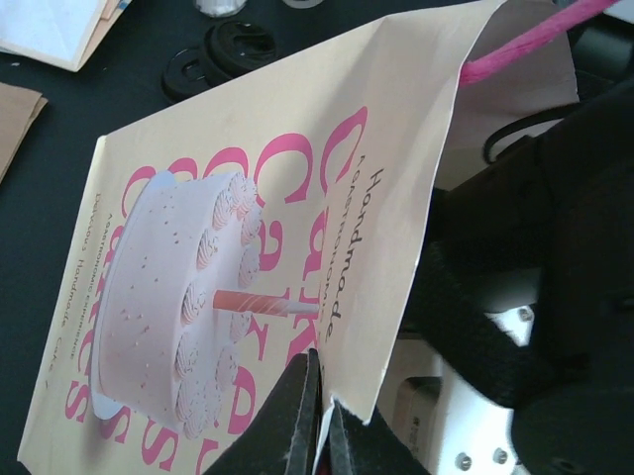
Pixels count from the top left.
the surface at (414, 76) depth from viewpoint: 0.102 m
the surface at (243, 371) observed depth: 0.146 m
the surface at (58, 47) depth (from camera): 0.439 m
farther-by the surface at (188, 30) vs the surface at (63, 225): 0.082 m
